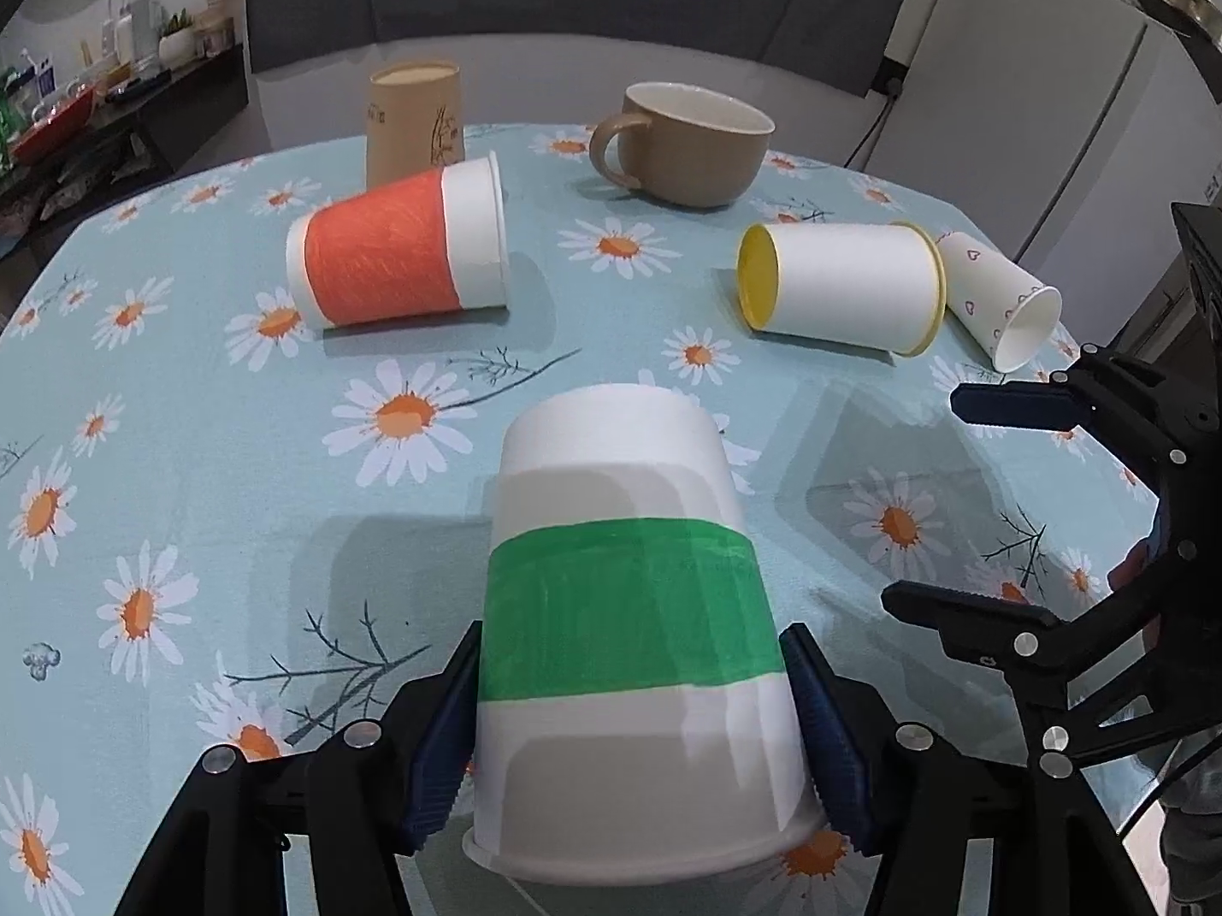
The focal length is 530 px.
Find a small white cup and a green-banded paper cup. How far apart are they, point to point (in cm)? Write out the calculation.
Small white cup: pixel (1010, 310), depth ≈ 25.1 cm
Green-banded paper cup: pixel (639, 747), depth ≈ 7.3 cm
Offset in the image plane ≈ 27.8 cm
Depth offset = 25.1 - 7.3 = 17.8 cm
Straight-line distance = √(offset in the image plane² + depth offset²) = √(27.8² + 17.8²) = 33.0 cm
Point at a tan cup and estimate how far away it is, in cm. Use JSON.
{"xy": [691, 144], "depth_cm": 25.5}
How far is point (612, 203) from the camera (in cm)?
29.5
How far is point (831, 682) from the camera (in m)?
0.090
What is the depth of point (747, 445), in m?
0.210
